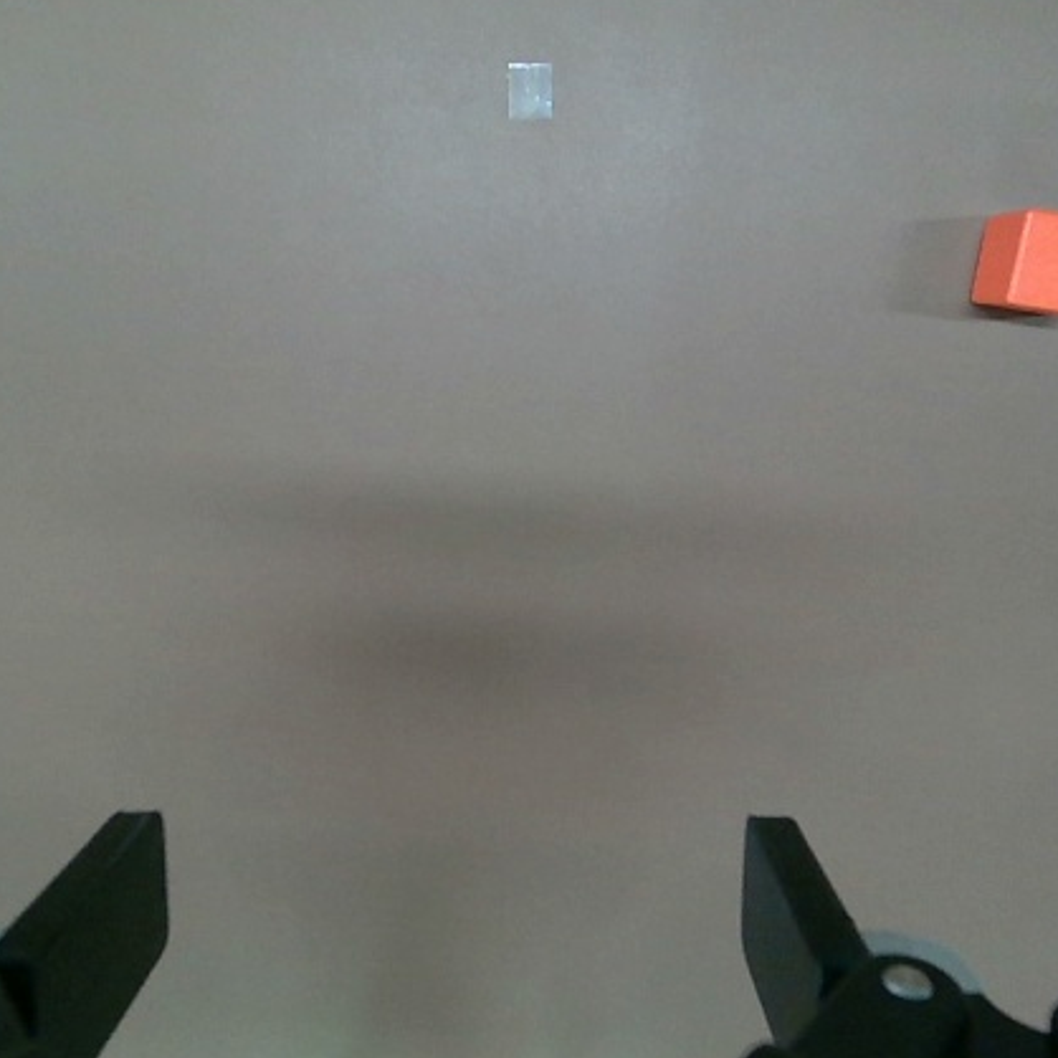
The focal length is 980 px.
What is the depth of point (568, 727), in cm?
60.2
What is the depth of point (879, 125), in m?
0.54
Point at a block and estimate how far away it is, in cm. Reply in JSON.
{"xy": [1046, 261], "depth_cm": 50.5}
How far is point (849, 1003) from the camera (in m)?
0.10
